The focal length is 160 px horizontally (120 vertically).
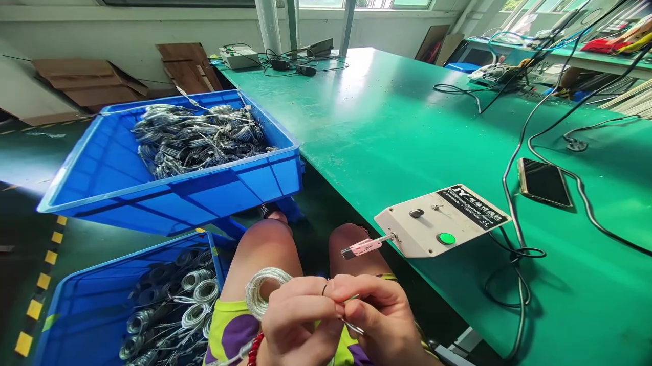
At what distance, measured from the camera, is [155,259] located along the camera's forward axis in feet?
2.336

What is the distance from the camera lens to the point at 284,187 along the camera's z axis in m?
0.486

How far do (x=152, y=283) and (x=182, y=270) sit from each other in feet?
0.759

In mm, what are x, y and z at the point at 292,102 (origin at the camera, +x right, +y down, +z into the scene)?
(-121, -381, 568)

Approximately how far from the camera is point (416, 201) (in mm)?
257

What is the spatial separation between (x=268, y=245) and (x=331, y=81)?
2.839 feet

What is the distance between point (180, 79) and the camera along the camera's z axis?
65.84 inches

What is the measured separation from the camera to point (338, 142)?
0.433 metres

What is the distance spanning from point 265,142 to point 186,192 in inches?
14.61

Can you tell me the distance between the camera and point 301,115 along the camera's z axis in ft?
1.681

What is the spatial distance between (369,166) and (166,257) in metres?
1.082

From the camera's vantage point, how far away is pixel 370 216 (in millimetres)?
295

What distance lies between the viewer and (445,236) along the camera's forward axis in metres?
0.213

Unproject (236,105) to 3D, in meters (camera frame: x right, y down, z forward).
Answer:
(-0.336, -0.382, 0.585)

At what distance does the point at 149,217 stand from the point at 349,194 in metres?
0.432

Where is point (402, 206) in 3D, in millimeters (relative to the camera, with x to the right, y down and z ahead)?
(113, 46, 249)

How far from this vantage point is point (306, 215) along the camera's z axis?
3.263 ft

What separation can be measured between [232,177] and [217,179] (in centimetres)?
2.9
